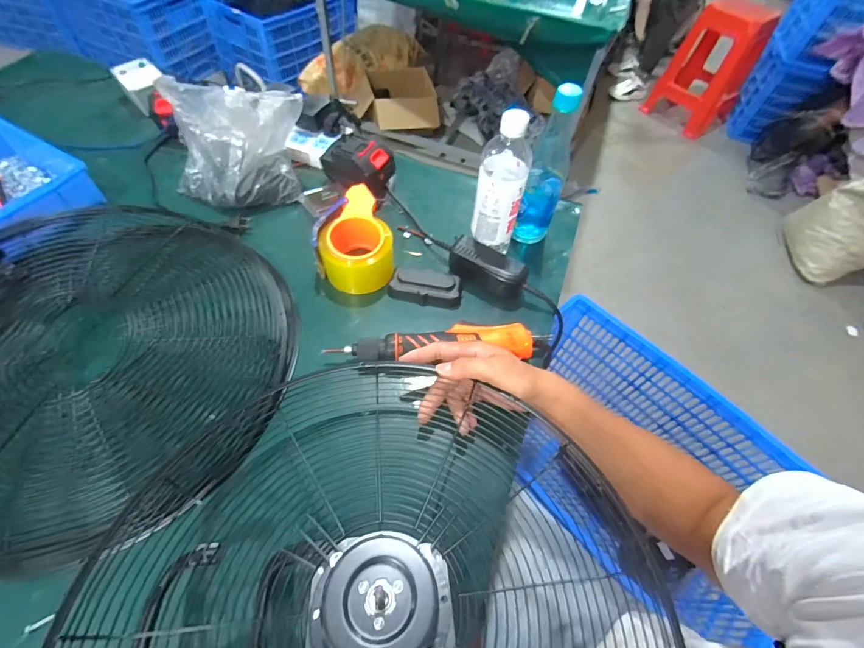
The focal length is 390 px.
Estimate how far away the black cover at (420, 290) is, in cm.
57.0
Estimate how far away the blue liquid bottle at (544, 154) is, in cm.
57.4
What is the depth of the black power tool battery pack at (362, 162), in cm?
66.5
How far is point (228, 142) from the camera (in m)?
0.56
